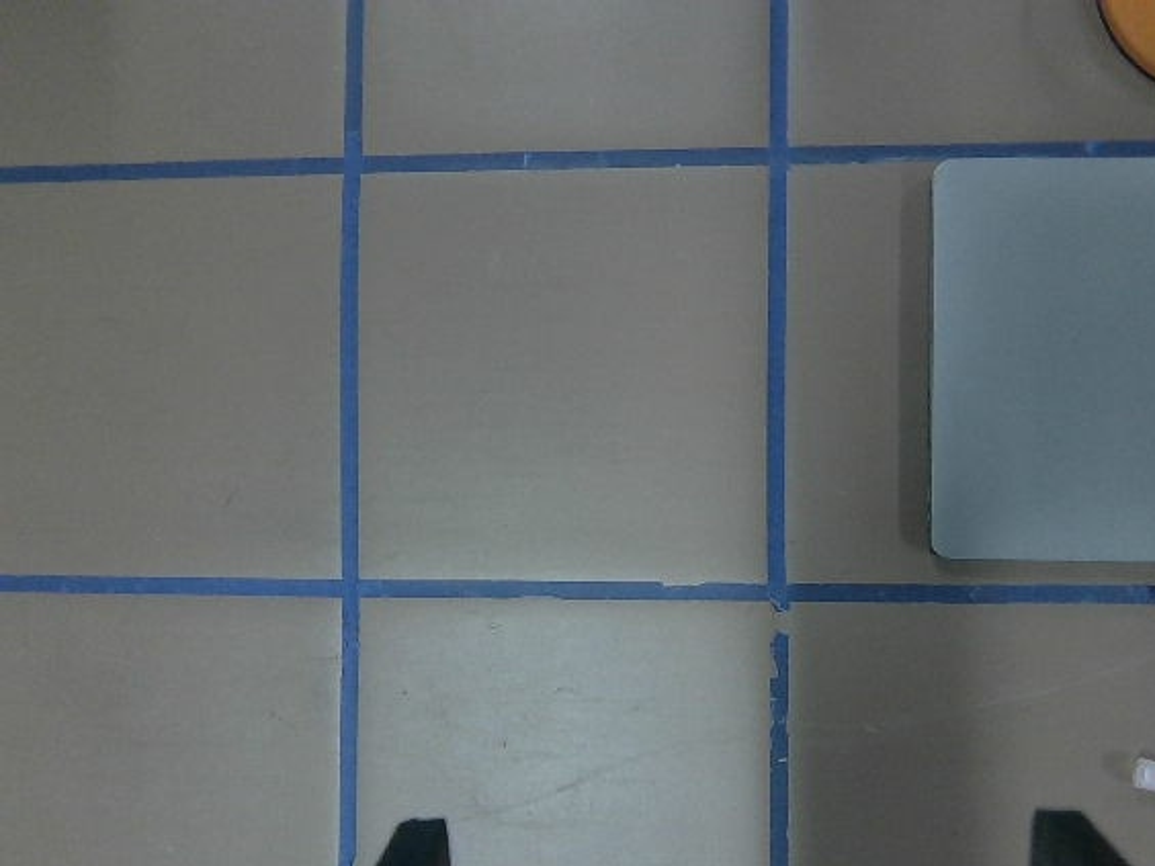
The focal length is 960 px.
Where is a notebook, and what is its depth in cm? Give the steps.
Pixel: (1121, 398)
Opposite edges: (1120, 160), (1120, 559)
Apparent size = 559 − 160 = 399 px
True size ≈ 20.2 cm
Depth = focal length × true size / apparent size = 960 × 20.2 / 399 = 48.6 cm
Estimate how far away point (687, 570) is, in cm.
51.3
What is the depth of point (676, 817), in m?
0.517
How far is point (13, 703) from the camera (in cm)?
54.4
